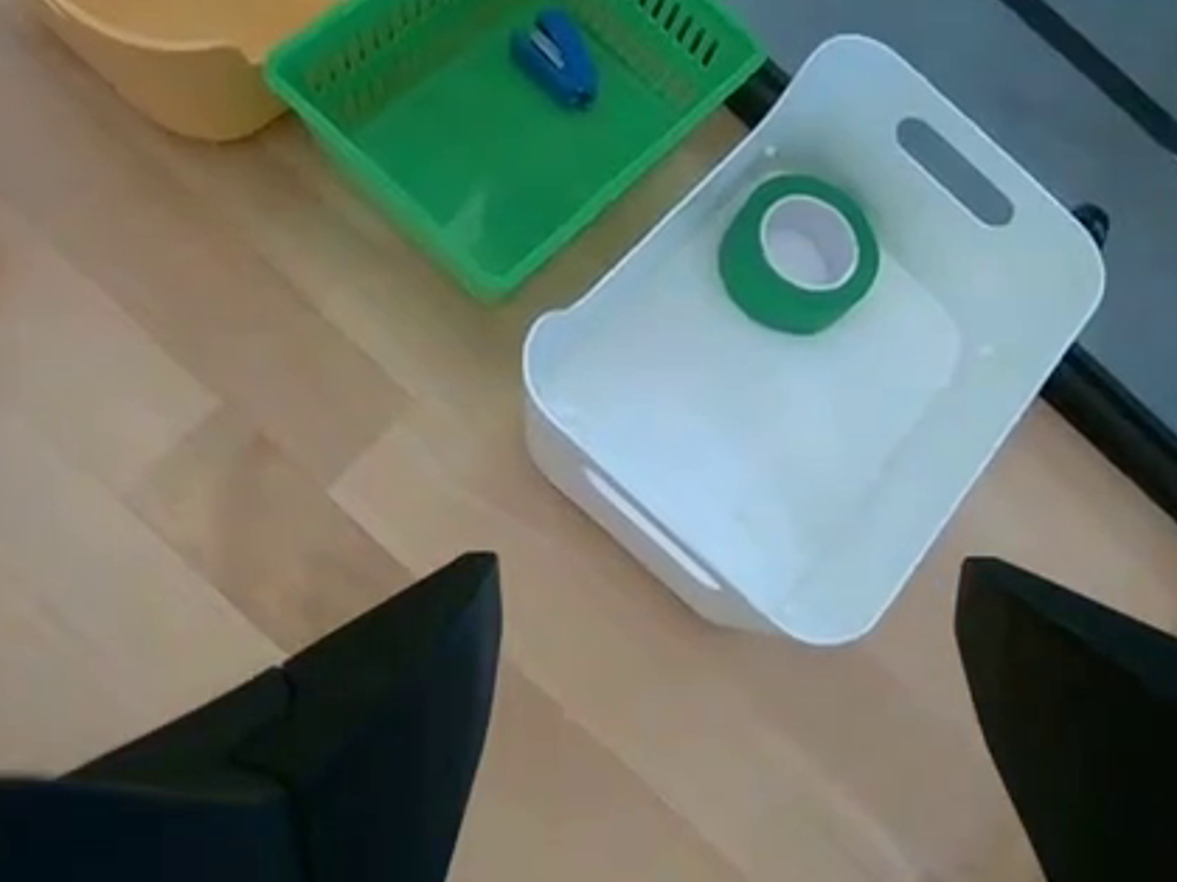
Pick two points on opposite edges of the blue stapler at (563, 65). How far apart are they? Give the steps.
Real span ≈ 3.9 cm
Opposite edges: (532, 25), (591, 101)
Span in the image = √((591 - 532)² + (101 - 25)²) = 96 px
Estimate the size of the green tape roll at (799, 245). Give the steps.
Real span ≈ 6.3 cm
Opposite edges: (757, 321), (842, 193)
Span in the image = √((842 - 757)² + (321 - 193)²) = 154 px
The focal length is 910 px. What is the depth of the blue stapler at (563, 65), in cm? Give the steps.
Distance from the camera = focal length · real span / span in the image = 910 · 3.9 / 96 = 37.0 cm
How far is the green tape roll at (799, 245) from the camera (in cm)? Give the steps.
Distance from the camera = focal length · real span / span in the image = 910 · 6.3 / 154 = 37.2 cm
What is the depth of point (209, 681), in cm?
30.1
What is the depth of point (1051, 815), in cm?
8.7
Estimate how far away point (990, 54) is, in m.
1.59
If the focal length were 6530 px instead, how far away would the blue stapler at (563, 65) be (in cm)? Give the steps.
Distance from the camera = focal length · real span / span in the image = 6530 · 3.9 / 96 = 265.3 cm
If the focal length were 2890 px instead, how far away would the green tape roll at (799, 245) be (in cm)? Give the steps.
Distance from the camera = focal length · real span / span in the image = 2890 · 6.3 / 154 = 118.2 cm
